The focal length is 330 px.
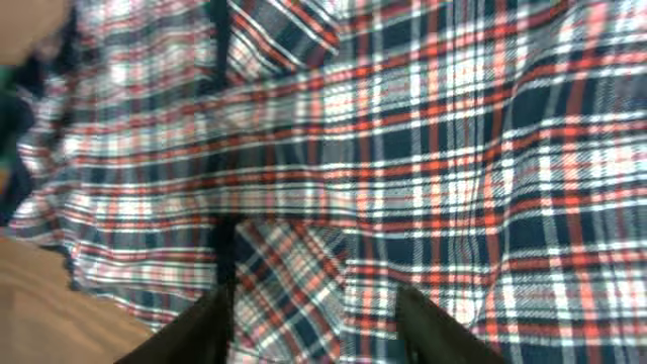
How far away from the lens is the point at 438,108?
212 millimetres

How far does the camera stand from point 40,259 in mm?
473

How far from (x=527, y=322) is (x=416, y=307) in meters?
0.16

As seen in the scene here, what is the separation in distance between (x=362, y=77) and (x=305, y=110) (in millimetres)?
51

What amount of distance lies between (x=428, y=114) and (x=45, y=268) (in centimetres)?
55.6

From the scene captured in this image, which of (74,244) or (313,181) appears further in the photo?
(74,244)

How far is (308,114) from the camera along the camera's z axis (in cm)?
25.7

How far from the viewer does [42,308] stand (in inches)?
18.75

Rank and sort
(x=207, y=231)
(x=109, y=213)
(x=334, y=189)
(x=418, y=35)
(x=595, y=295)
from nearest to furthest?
(x=595, y=295)
(x=418, y=35)
(x=334, y=189)
(x=207, y=231)
(x=109, y=213)

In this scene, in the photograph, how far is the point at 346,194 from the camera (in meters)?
0.24

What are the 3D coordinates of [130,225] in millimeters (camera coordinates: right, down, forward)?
(-212, 51, 364)

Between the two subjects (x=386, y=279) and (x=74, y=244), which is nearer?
(x=386, y=279)

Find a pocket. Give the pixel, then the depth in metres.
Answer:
(288, 283), 0.268 metres

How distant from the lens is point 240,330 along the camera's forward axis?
28.7cm

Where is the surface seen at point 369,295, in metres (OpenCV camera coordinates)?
(0.035, 0.083, 0.237)

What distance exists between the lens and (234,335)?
0.29 meters

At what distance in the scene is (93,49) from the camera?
0.39 m

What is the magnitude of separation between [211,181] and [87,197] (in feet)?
0.70
